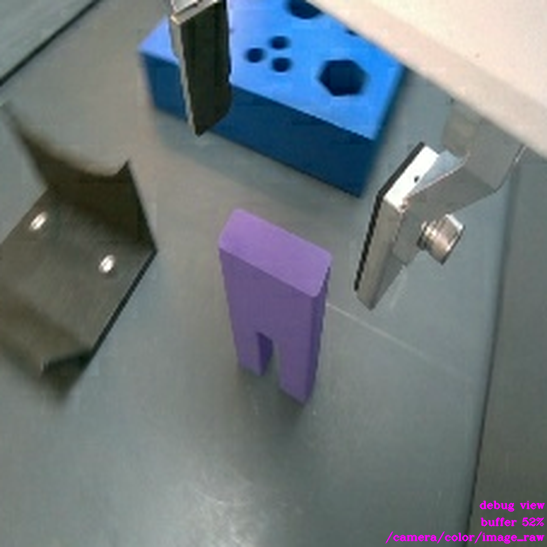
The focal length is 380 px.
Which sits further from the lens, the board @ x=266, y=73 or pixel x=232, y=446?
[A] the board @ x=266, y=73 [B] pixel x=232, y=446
[A] the board @ x=266, y=73
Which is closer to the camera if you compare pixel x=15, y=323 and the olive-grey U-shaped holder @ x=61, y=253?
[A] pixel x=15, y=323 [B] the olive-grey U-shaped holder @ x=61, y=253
[A] pixel x=15, y=323
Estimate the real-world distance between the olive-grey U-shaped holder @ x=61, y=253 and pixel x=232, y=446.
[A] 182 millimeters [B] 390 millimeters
[A] 182 millimeters
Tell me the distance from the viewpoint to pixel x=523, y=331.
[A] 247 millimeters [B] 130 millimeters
[A] 247 millimeters
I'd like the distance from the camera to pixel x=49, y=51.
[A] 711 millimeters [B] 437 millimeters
[B] 437 millimeters
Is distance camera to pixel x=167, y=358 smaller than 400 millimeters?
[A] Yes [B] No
[A] Yes
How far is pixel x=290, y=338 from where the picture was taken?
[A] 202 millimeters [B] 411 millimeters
[A] 202 millimeters
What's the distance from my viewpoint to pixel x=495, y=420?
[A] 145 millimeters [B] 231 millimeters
[B] 231 millimeters
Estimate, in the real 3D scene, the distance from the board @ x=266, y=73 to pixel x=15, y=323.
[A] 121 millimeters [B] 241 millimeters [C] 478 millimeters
[B] 241 millimeters
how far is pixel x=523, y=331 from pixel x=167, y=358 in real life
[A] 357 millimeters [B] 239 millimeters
[B] 239 millimeters
